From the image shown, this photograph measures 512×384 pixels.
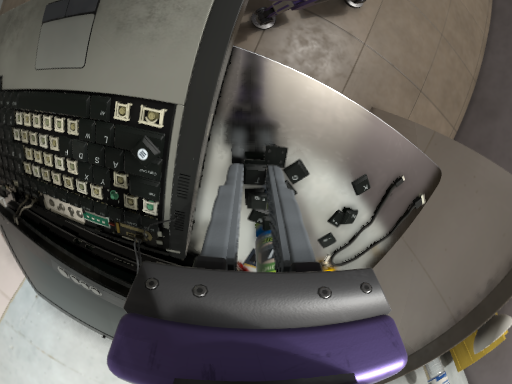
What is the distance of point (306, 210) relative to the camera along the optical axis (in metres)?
0.200

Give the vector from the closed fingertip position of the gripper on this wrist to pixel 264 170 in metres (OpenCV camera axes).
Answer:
(0.008, -0.002, -0.005)

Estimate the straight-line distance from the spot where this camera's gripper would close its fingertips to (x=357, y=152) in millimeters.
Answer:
94

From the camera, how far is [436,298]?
0.317 metres

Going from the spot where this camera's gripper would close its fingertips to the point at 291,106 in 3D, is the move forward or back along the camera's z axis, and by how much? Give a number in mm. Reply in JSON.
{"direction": "back", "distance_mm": 18}

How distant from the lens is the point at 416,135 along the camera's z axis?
0.523m

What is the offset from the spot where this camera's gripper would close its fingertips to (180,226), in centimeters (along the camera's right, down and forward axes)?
(-6.4, 4.4, 0.2)

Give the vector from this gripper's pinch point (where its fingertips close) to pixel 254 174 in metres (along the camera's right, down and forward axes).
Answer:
(0.000, 0.001, -0.004)

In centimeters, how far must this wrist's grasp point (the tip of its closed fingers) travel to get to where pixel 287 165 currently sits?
3.0

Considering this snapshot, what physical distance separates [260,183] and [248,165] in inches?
0.71

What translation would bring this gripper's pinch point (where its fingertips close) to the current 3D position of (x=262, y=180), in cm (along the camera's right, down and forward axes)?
(0.6, 0.5, -0.1)

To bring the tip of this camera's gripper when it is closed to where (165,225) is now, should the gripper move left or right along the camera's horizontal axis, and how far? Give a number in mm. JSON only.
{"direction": "left", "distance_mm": 77}

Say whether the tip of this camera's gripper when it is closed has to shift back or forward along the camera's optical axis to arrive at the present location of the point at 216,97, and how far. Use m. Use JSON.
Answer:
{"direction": "back", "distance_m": 0.035}

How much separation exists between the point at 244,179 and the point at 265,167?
1.9 centimetres

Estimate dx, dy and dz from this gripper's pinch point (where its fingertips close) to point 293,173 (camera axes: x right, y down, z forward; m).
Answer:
(0.033, -0.001, 0.008)

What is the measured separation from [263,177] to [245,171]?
0.60 inches

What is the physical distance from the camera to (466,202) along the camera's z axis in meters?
0.317

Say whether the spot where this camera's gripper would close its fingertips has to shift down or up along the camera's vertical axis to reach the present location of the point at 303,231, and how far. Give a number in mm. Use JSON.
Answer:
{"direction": "down", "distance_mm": 33}

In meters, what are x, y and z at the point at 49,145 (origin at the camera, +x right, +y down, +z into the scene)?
(-0.196, -0.044, 0.126)

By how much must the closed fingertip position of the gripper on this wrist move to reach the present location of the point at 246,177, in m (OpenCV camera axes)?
(-0.007, 0.003, -0.003)
